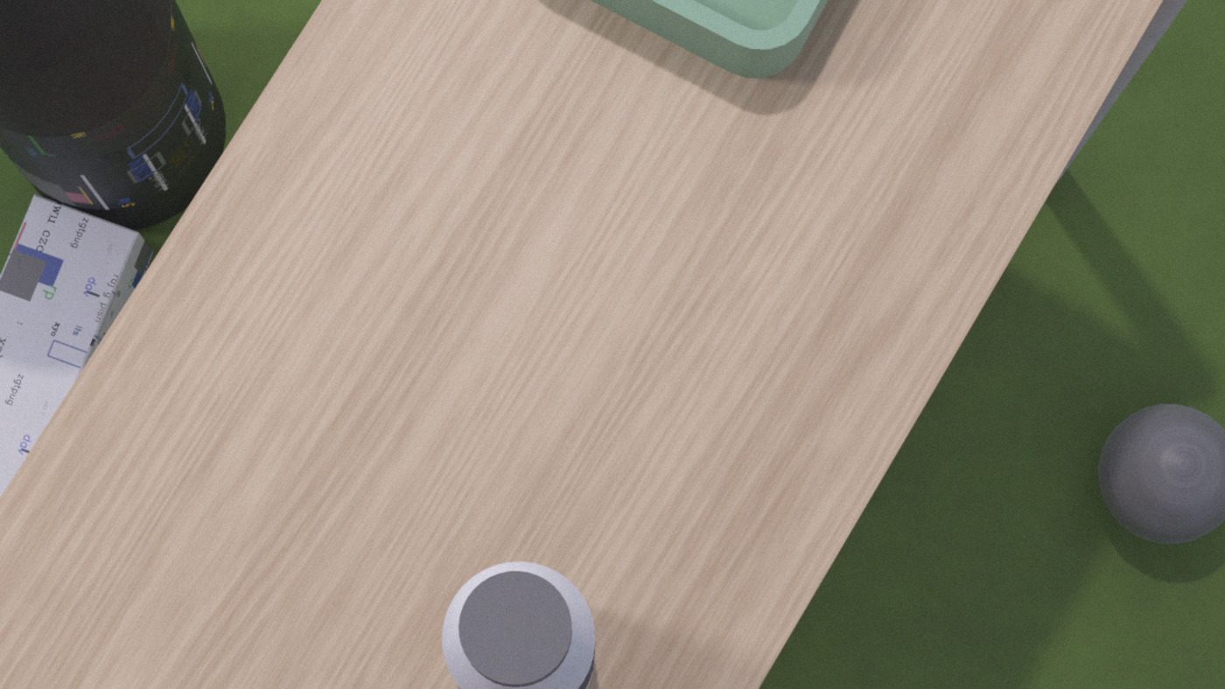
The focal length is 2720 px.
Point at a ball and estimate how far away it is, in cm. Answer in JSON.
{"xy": [1165, 474], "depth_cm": 107.3}
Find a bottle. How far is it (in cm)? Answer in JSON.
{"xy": [519, 630], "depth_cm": 71.8}
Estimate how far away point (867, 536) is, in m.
1.123
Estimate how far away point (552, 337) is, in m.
0.855
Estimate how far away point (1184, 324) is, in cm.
114.1
